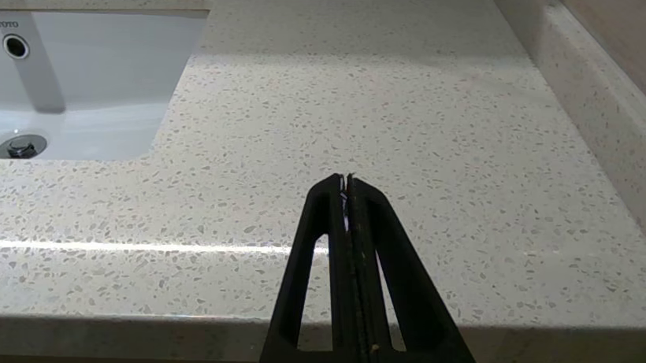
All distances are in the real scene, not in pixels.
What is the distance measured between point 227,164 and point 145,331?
0.403ft

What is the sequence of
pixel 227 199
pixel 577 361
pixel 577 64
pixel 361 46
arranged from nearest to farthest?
pixel 577 361
pixel 227 199
pixel 577 64
pixel 361 46

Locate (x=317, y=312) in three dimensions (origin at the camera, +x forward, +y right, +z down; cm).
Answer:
(22.1, -0.3, 5.8)

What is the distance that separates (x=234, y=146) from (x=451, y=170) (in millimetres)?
141

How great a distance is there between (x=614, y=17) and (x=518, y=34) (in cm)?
12.2

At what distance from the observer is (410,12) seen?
51.7 cm

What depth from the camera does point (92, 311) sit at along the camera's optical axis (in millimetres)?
236

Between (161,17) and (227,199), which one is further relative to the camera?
(161,17)

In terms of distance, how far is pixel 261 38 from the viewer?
0.473 meters

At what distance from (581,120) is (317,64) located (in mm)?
205

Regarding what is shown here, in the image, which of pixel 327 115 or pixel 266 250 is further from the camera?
pixel 327 115

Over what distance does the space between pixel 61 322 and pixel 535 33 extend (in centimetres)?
40.6

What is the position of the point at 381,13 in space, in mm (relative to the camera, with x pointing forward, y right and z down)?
(514, 57, -165)

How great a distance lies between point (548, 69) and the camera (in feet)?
1.327

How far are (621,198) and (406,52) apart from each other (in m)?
0.216

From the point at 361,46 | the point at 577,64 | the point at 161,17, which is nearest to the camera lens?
the point at 577,64

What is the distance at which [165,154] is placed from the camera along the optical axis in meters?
0.333

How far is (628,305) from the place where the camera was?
0.804 feet

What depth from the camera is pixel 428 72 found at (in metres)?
0.420

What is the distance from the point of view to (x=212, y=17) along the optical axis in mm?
510

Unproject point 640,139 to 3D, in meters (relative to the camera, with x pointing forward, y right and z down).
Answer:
(0.291, 0.178, -0.023)

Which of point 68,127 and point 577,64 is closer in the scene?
point 577,64

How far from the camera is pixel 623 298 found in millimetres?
248
